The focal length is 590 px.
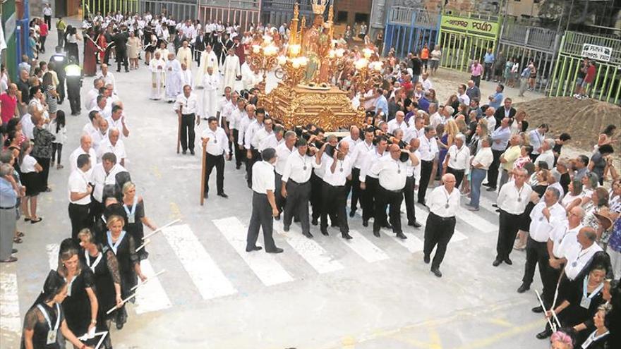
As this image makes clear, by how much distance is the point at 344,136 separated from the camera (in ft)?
42.7

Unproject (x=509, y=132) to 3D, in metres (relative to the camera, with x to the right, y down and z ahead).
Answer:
(4.40, -0.94, 12.94)

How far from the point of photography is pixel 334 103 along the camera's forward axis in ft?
44.3

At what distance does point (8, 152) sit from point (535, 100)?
1845 centimetres

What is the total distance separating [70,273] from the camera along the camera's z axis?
5562 mm

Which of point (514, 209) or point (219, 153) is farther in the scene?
point (219, 153)

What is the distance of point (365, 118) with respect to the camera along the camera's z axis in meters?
13.4

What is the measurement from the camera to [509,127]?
42.4 feet

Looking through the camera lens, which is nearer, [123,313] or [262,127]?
[123,313]

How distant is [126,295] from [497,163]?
922 centimetres

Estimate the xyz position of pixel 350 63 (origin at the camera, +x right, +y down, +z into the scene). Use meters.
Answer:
(1.02, -2.83, 14.95)

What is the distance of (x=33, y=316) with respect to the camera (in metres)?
5.03

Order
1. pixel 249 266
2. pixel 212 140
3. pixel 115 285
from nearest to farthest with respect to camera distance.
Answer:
pixel 115 285
pixel 249 266
pixel 212 140

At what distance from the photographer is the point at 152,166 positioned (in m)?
12.8

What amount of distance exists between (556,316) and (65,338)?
18.5 ft

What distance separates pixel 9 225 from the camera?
804 centimetres

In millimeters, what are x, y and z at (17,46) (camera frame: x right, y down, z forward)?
(-8990, -3926, 18000)

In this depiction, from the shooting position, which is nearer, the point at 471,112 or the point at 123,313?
the point at 123,313

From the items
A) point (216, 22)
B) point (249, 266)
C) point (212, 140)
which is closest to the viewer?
point (249, 266)

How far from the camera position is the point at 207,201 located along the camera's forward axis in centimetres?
1127

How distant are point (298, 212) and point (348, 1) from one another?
32.7 meters

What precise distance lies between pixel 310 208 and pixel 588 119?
11969 millimetres

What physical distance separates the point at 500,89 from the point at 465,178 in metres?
3.90
